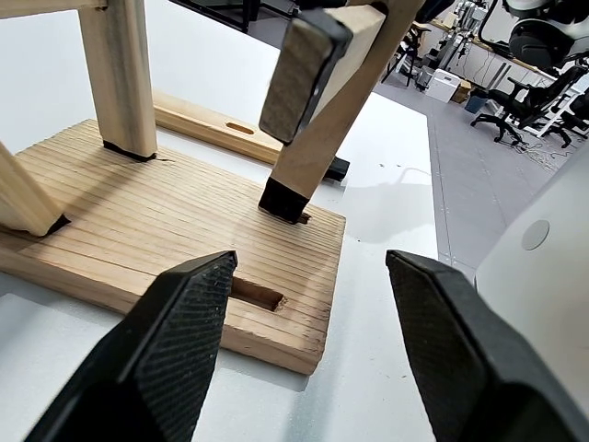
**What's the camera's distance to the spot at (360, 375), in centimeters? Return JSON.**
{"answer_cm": 17.7}

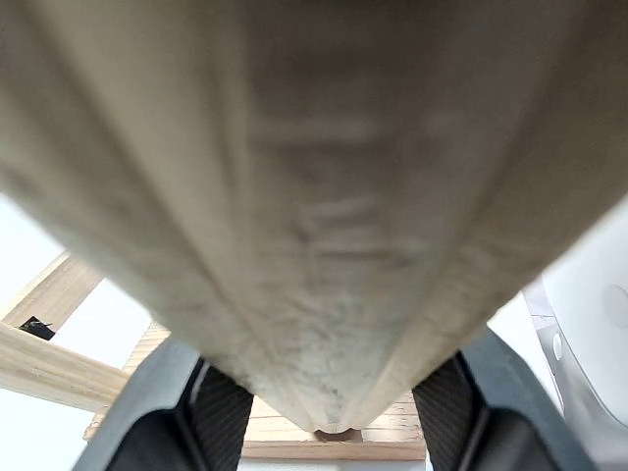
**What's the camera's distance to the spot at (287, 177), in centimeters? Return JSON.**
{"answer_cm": 3.5}

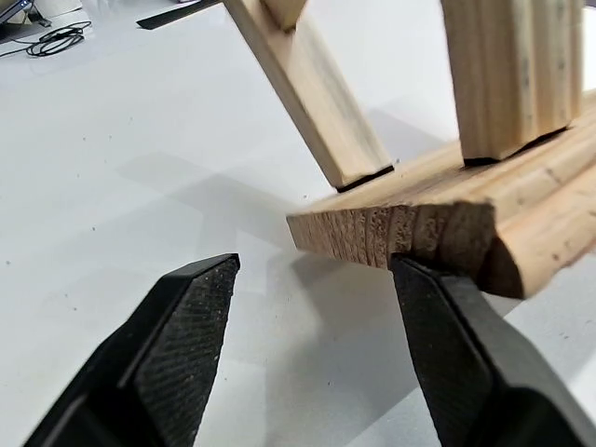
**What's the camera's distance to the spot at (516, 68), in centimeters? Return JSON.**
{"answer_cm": 8.8}

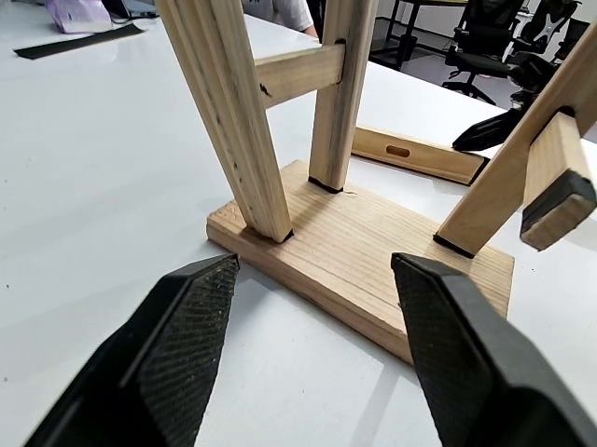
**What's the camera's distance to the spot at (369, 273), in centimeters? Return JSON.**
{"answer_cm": 20.4}

